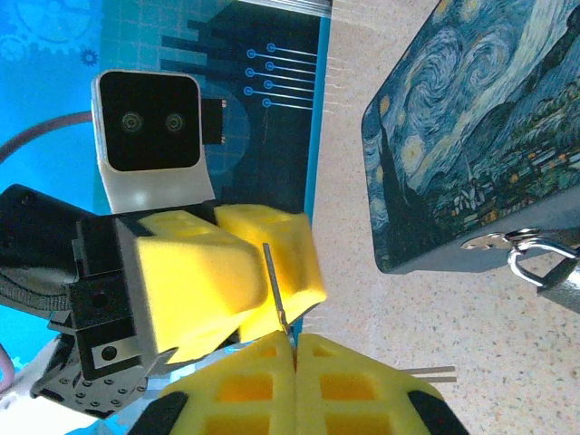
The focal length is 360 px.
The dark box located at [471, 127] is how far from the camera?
15.9 centimetres.

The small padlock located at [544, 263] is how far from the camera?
20.0 centimetres.

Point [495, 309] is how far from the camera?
23.2 centimetres.

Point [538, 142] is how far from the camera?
12.5 centimetres.

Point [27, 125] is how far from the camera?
63.3 centimetres.

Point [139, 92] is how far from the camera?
15.6 centimetres.

